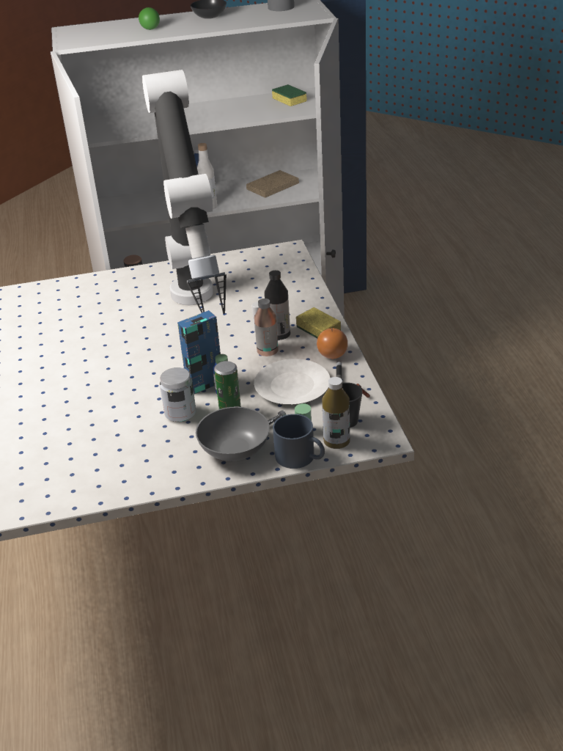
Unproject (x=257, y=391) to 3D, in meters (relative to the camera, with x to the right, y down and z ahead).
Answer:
(-0.058, 0.038, 2.358)

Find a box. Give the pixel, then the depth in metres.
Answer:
[199,348], 2.327 metres

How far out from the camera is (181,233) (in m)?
2.622

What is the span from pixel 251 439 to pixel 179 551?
0.851 metres

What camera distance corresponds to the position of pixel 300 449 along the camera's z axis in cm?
211.4

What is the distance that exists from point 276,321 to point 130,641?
38.51 inches

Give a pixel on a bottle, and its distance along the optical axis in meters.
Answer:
[278,303], 2.496 meters

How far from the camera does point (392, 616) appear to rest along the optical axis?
2698 millimetres

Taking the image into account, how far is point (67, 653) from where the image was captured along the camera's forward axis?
2656 millimetres

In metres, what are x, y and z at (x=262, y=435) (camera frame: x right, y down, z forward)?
(-0.043, 0.136, 2.206)

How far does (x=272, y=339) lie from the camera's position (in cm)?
248.0

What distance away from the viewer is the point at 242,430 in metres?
2.246

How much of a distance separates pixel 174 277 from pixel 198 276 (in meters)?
0.549

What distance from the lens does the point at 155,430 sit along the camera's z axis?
2.282 meters

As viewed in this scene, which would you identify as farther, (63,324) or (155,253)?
(155,253)

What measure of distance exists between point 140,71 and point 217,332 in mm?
1387

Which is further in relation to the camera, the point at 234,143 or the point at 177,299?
the point at 234,143

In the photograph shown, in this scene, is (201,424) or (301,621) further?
(301,621)

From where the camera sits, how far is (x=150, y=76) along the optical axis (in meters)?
2.400
